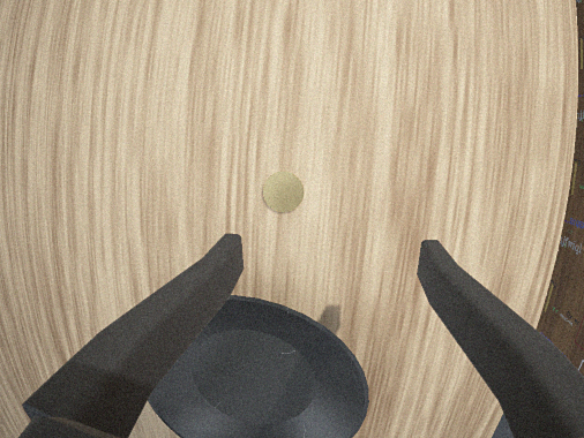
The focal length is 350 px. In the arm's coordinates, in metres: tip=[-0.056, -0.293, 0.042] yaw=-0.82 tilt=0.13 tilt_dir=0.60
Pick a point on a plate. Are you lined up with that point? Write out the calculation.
Plate: at (263, 386)
Going straight down, the gripper lands at: (329, 220)
Error right in the picture: about -0.045 m
Error up in the picture: about -0.130 m
Picture right, in the arm's axes = (cos(yaw), sin(yaw)) = (cos(-0.82), sin(-0.82)) = (0.682, -0.731)
Picture up, in the arm's axes = (-sin(yaw), cos(yaw)) = (0.731, 0.682)
Move = error right * picture right + error up * picture up = -0.045 * (0.682, -0.731) + (-0.130) * (0.731, 0.682) = (-0.126, -0.056) m
New position = tip + move = (-0.056, -0.293) + (-0.126, -0.056) = (-0.182, -0.349) m
Distance to move = sqrt((-0.126)^2 + (-0.056)^2) = 0.138 m
Lined up (within 0.02 m)? 0.138 >= 0.02, so no
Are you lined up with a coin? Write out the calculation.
Coin: at (283, 191)
Going straight down, the gripper lands at: (329, 220)
Error right in the picture: about -0.029 m
Error up in the picture: about 0.017 m
Picture right, in the arm's axes = (cos(yaw), sin(yaw)) = (cos(-0.82), sin(-0.82)) = (0.682, -0.731)
Picture up, in the arm's axes = (-sin(yaw), cos(yaw)) = (0.731, 0.682)
Move = error right * picture right + error up * picture up = -0.029 * (0.682, -0.731) + 0.017 * (0.731, 0.682) = (-0.007, 0.033) m
New position = tip + move = (-0.056, -0.293) + (-0.007, 0.033) = (-0.063, -0.260) m
Distance to move = sqrt((-0.007)^2 + 0.033^2) = 0.034 m
Lined up (within 0.02 m)? 0.034 >= 0.02, so no
